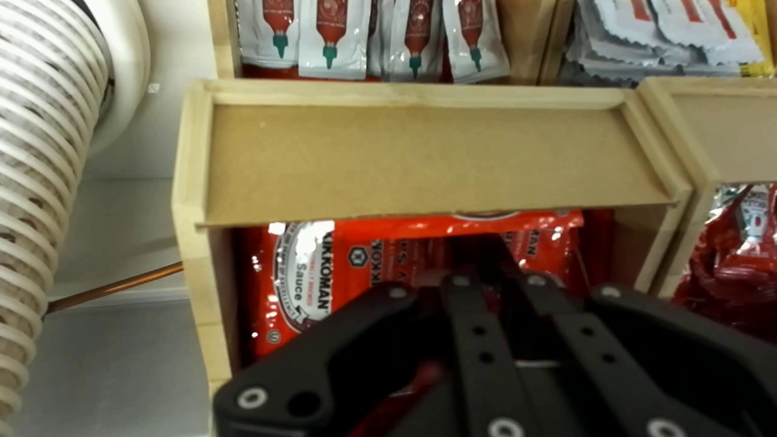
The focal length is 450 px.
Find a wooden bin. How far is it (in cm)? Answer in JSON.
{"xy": [303, 150], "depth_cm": 13.5}
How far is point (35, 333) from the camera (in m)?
0.168
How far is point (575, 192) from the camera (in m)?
0.144
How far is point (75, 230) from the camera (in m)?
0.332
